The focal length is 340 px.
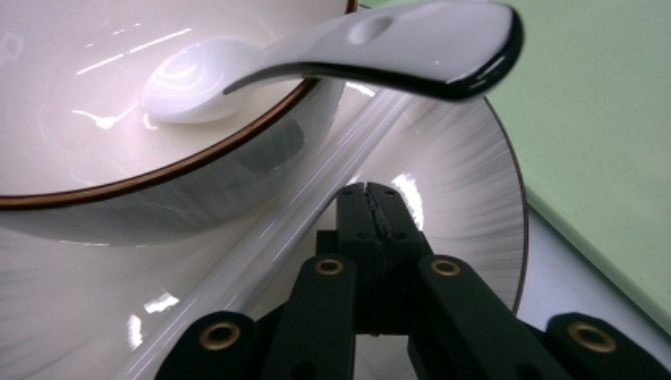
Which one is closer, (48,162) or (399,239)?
(399,239)

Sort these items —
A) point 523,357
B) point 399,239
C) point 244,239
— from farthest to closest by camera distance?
point 244,239 > point 399,239 > point 523,357

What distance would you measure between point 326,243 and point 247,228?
0.041 meters

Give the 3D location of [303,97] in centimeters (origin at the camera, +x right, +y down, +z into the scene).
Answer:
(-0.6, -1.7, 6.5)

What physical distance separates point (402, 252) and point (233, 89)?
0.188ft

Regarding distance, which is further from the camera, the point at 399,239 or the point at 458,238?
the point at 458,238

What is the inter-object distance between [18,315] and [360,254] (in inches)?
4.19

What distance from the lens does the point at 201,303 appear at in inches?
3.66

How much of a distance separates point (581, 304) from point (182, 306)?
0.439 feet

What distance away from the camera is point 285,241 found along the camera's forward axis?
0.104 m

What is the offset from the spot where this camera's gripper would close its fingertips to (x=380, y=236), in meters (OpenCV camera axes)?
(0.001, 0.003, -0.033)

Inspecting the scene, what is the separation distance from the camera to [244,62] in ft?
0.417

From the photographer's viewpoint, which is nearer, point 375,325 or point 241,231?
point 375,325

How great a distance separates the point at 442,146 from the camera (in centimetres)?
13.0

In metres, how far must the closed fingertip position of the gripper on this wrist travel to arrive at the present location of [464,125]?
0.050

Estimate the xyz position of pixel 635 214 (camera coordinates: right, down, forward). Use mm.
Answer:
(117, 9, 133)

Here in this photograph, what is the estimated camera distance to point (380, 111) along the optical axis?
143 millimetres

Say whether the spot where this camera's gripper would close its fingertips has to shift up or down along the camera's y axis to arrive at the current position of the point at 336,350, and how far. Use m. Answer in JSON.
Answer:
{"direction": "down", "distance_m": 0.016}

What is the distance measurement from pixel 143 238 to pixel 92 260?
6.0 centimetres

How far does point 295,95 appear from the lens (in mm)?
64

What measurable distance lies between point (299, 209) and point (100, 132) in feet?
0.254

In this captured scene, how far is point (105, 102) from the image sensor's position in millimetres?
123

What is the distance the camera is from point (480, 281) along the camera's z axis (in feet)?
0.218

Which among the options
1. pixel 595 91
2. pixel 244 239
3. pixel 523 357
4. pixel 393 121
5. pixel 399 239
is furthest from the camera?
pixel 595 91

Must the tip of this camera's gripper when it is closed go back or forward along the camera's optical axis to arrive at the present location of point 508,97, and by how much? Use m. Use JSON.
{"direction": "forward", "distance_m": 0.046}

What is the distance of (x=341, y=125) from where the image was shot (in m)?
0.145

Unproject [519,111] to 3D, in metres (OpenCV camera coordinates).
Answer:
(0.084, -0.036, 0.156)
